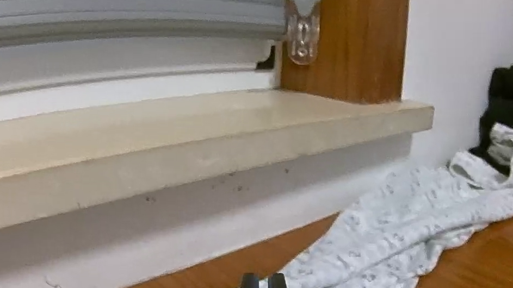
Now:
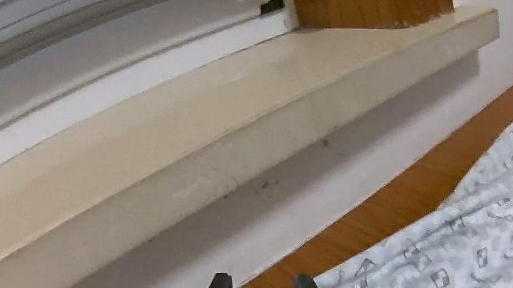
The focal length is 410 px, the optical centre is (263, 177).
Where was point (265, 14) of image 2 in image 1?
[258, 70]
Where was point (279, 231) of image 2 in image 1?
[239, 228]
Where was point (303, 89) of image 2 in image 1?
[290, 122]
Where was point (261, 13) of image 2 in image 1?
[256, 68]
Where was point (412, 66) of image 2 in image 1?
[362, 130]
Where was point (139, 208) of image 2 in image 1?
[177, 162]
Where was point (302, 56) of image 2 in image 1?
[285, 105]
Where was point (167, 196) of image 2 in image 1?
[196, 160]
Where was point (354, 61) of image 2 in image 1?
[325, 115]
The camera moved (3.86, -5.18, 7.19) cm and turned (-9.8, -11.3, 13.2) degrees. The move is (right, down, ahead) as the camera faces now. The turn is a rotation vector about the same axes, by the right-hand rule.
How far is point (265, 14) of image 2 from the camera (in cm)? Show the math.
Match in image 1: (258, 70)
Lens distortion: too large to triangulate
Estimated depth: about 31.2 cm
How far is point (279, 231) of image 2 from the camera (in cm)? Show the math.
Match in image 1: (239, 228)
Lens distortion: small
Corrected for the turn = (239, 228) rotated by (9.8, 11.3, -13.2) degrees = (324, 153)
Parallax in y = 153 - 231 = -78 px
Pixels from centre = 153 - 177 = -24 px
Depth = (focal length * move down - pixels from centre * move ahead) / parallax = (410 * (-5.18) - (-24) * 7.19) / (-78) = (-2123.8 - (-172.56)) / (-78) = -1951.24 / (-78) = 25.0 cm
